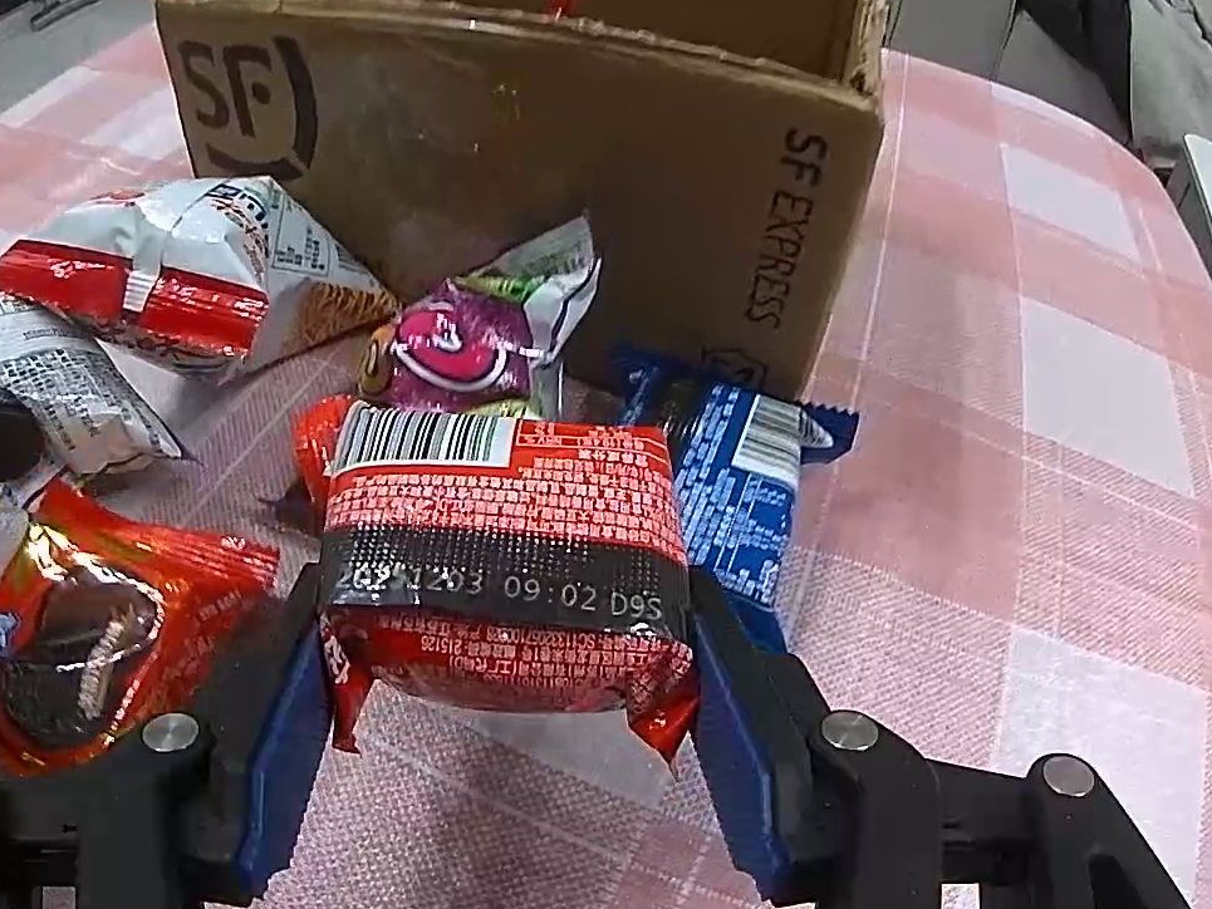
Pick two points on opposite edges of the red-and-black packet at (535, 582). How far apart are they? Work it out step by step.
True size ~ 5.1 cm
Opposite edges: (322, 575), (690, 588)
Size in the image = sqrt((690 - 322)**2 + (588 - 575)**2) = 368 px
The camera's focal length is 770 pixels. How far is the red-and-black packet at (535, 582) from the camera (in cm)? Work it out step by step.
Depth = focal length * true size / size in the image = 770 * 5.1 / 368 = 10.7 cm
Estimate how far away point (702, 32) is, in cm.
30.8
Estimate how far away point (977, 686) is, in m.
0.171
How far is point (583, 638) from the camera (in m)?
0.098
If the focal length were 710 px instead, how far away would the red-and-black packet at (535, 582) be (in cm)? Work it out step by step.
Depth = focal length * true size / size in the image = 710 * 5.1 / 368 = 9.8 cm
